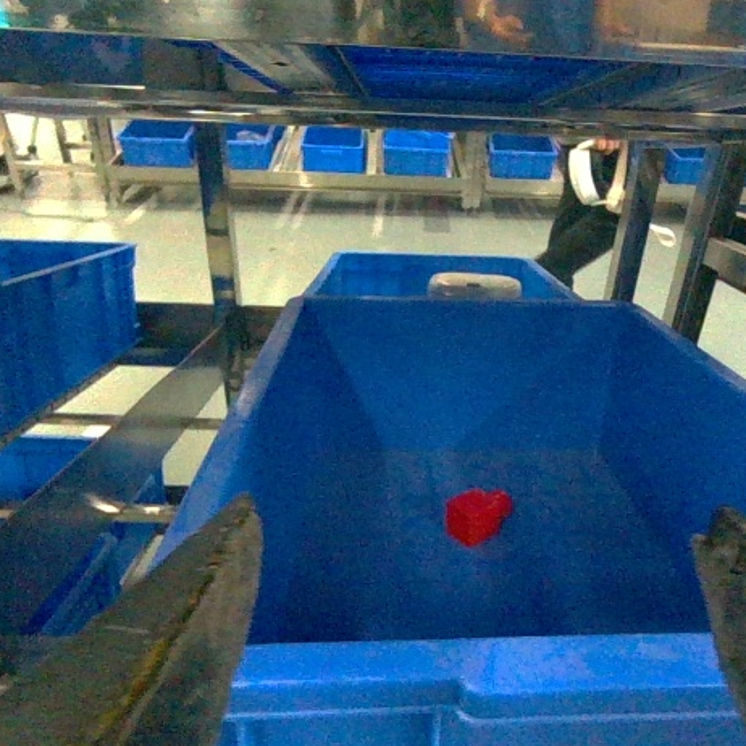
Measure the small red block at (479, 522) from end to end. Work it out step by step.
True size ≈ 4.8 cm
Edges: (479, 488), (479, 543)
Apparent size = 543 - 488 = 55 px
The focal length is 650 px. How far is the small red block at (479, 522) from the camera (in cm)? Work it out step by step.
Depth = focal length * true size / apparent size = 650 * 4.8 / 55 = 56.7 cm
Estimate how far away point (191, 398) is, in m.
0.887
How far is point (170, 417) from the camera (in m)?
0.806
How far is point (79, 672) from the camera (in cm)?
6.3
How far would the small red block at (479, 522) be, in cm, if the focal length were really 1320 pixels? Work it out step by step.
Depth = focal length * true size / apparent size = 1320 * 4.8 / 55 = 115.2 cm
